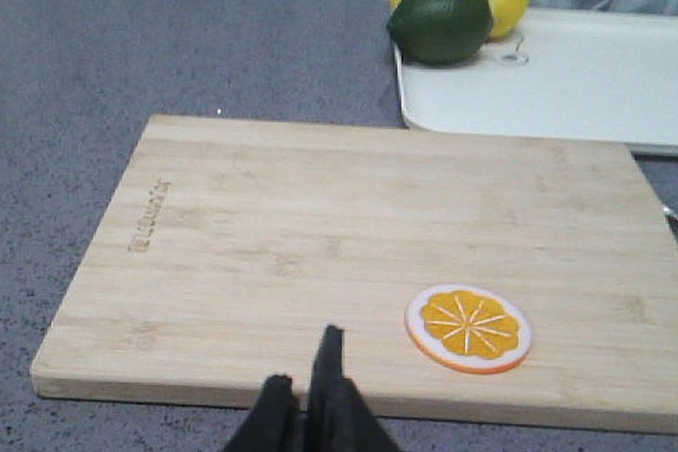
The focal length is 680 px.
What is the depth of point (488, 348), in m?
0.31
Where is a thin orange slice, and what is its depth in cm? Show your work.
Position in the image: (468, 328)
Edges: (407, 308), (529, 349)
Span in pixels = sqrt((529 - 407)**2 + (349 - 308)**2) = 129 px
Real span ~ 5.8 cm
Distance = focal length * real span / span in pixels = 680 * 5.8 / 129 = 30.6 cm
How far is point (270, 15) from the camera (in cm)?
68.8
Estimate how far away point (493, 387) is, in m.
0.30
